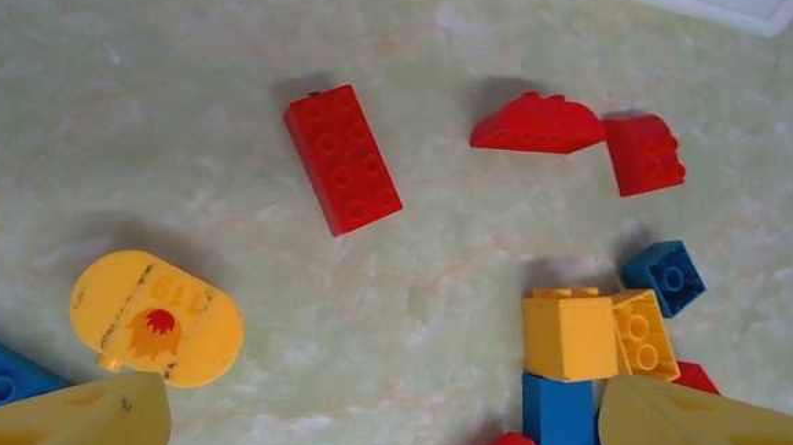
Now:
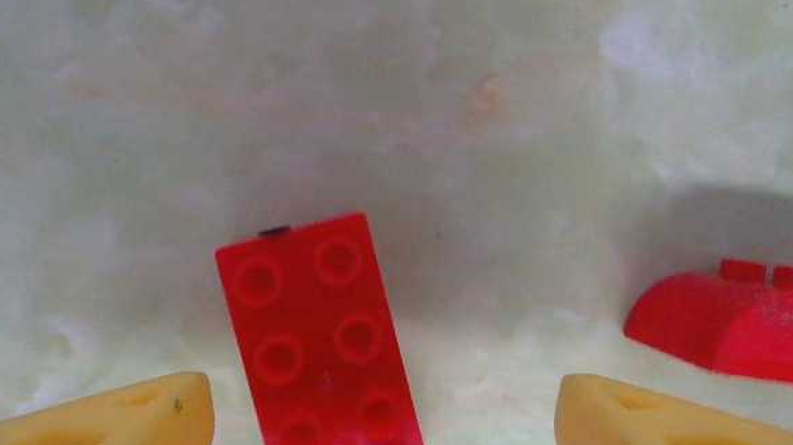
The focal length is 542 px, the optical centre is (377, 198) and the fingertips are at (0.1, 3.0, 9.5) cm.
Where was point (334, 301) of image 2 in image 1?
[346, 118]
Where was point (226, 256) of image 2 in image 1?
[295, 103]
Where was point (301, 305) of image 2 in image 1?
[332, 121]
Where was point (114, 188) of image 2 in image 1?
[222, 93]
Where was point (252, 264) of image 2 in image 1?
[309, 103]
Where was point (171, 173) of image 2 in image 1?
[248, 84]
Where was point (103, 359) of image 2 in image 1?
[228, 177]
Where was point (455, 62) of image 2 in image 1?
[373, 28]
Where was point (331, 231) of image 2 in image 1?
[339, 91]
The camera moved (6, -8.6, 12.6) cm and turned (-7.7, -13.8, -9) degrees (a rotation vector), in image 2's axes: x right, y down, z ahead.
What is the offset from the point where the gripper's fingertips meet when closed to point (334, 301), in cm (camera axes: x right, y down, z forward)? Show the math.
Same point in image 1: (346, 118)
Lens distortion: small
With the camera's turn undone = (346, 118) rotated by (7.7, 13.8, 9) degrees = (498, 46)
Disparity in y = 46 - 301 = -255 px
Pixels from centre = 46 - 198 = -152 px
Depth = (focal length · move down - pixels from centre · move ahead) / disparity = (542 · (-8.6) - (-152) · 12.6) / (-255) = (-4661.2 - (-1915.2)) / (-255) = -2746 / (-255) = 10.8 cm
Right of the camera = (x - centre x) · depth / focal length = (334 - 377) · 10.8 / 542 = -0.9 cm
Down from the camera = (y - centre y) · depth / focal length = (301 - 198) · 10.8 / 542 = 2.1 cm
Offset = (right, down, depth) - fingertips = (-0.9, 2.1, 10.8) - (0.1, 3.0, 9.5) = (-1.0, -0.9, 1.3) cm
Would the fingertips close on that exact spot? maybe
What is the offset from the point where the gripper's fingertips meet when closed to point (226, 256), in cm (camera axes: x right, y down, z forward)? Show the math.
Same point in image 1: (295, 103)
Lens distortion: small
With the camera's turn undone = (295, 103) rotated by (7.7, 13.8, 9) degrees = (448, 24)
Disparity in y = 24 - 256 = -232 px
Pixels from centre = 24 - 198 = -174 px
Depth = (focal length · move down - pixels from centre · move ahead) / disparity = (542 · (-8.6) - (-174) · 12.6) / (-232) = (-4661.2 - (-2192.4)) / (-232) = -2468.8 / (-232) = 10.6 cm
Right of the camera = (x - centre x) · depth / focal length = (226 - 377) · 10.6 / 542 = -3.0 cm
Down from the camera = (y - centre y) · depth / focal length = (256 - 198) · 10.6 / 542 = 1.1 cm
Offset = (right, down, depth) - fingertips = (-3.0, 1.1, 10.6) - (0.1, 3.0, 9.5) = (-3.1, -1.9, 1.1) cm
Would the fingertips close on that exact spot? no
